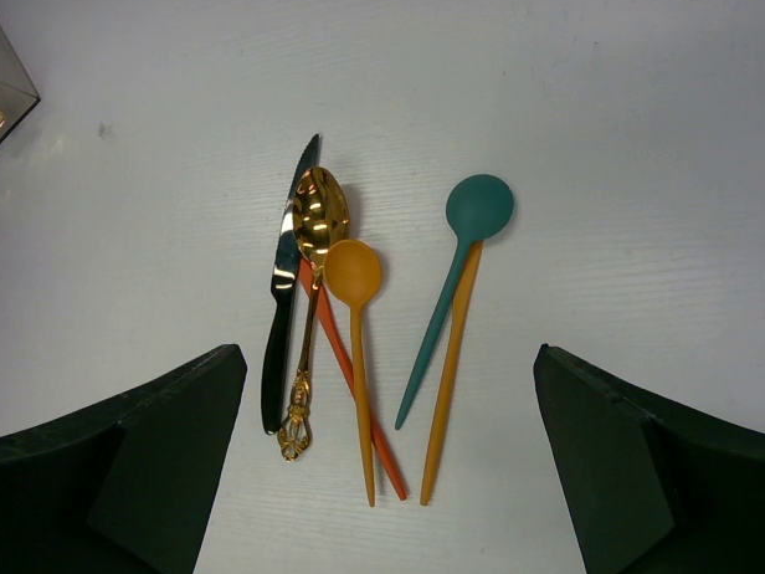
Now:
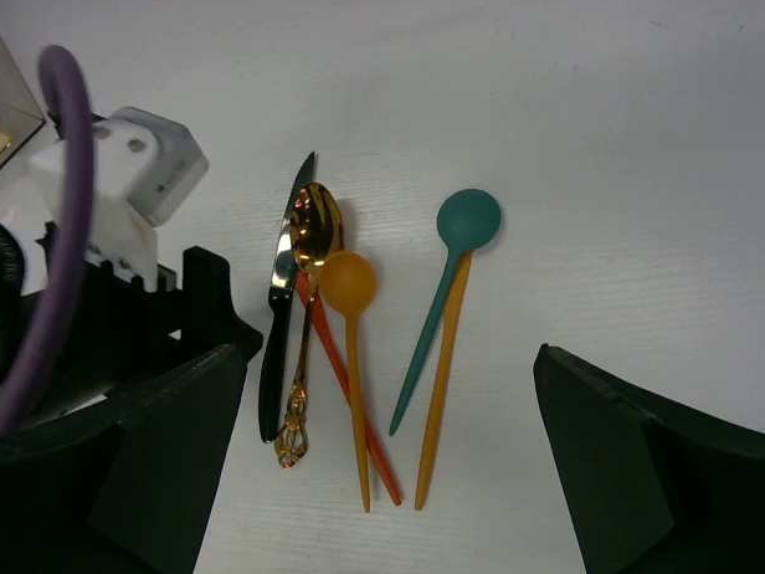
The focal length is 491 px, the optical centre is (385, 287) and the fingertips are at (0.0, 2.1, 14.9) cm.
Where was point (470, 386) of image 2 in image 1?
[478, 380]
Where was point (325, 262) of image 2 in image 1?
[329, 251]
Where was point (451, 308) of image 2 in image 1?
[460, 300]
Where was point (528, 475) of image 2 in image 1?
[536, 472]
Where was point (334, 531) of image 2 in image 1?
[338, 524]
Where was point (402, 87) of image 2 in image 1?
[411, 66]
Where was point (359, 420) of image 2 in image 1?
[364, 414]
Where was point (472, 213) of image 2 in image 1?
[483, 200]
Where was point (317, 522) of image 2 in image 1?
[321, 515]
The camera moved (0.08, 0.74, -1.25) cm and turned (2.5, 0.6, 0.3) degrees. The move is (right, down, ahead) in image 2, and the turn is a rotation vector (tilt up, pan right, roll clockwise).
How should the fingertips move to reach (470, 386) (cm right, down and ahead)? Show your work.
Same point in image 1: (478, 380)
Lens distortion: small
With the camera's turn undone = (478, 380) rotated by (-2.5, -0.6, -0.3) degrees = (474, 402)
Shift in y = 402 − 386 = 16 px
Pixels from centre = 402 − 287 = 115 px
Depth = (focal length × move down − pixels from centre × move ahead) ÷ shift = (491 × 0.74 − 115 × (-1.25)) ÷ 16 = (363.34 − (-143.75)) ÷ 16 = 507.09 ÷ 16 = 31.7 cm
Right of the camera = (x − centre x) × depth ÷ focal length = (470 − 385) × 31.7 ÷ 491 = 5.5 cm
Down from the camera = (y − centre y) × depth ÷ focal length = (386 − 287) × 31.7 ÷ 491 = 6.4 cm
From the fingertips = (right, down, depth) − fingertips = (5.5, 6.4, 31.7) − (0.0, 2.1, 14.9) = (5.5, 4.3, 16.8) cm
Between the fingers? no
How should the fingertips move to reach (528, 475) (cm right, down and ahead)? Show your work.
Same point in image 1: (536, 472)
Lens distortion: small
With the camera's turn undone = (536, 472) rotated by (-2.5, -0.6, -0.3) degrees = (534, 495)
Shift in y = 495 − 475 = 20 px
Pixels from centre = 495 − 287 = 208 px
Depth = (focal length × move down − pixels from centre × move ahead) ÷ shift = (491 × 0.74 − 208 × (-1.25)) ÷ 20 = (363.34 − (-260)) ÷ 20 = 623.34 ÷ 20 = 31.2 cm
Right of the camera = (x − centre x) × depth ÷ focal length = (528 − 385) × 31.2 ÷ 491 = 9.1 cm
Down from the camera = (y − centre y) × depth ÷ focal length = (475 − 287) × 31.2 ÷ 491 = 11.9 cm
From the fingertips = (right, down, depth) − fingertips = (9.1, 11.9, 31.2) − (0.0, 2.1, 14.9) = (9.1, 9.8, 16.3) cm
Between the fingers? no
